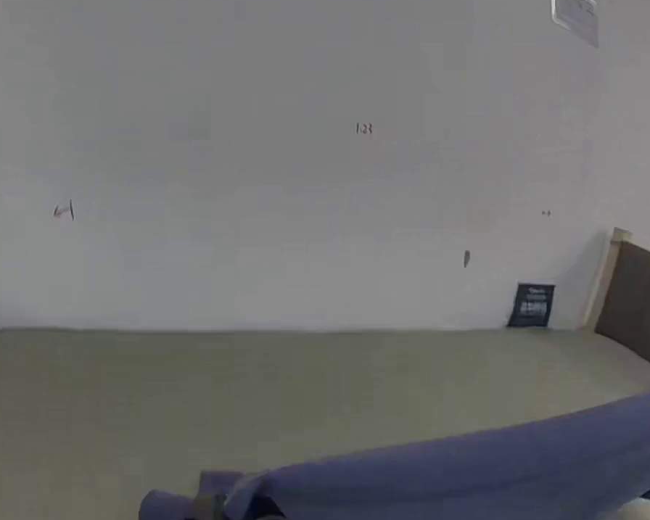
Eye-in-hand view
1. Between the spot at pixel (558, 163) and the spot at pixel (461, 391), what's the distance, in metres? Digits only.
0.762
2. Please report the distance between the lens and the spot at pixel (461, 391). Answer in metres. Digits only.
0.766
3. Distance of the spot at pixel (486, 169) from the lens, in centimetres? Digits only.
102.4
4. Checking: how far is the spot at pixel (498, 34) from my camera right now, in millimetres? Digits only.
932
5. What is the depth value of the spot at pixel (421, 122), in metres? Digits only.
0.935
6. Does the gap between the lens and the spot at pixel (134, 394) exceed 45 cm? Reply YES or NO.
YES
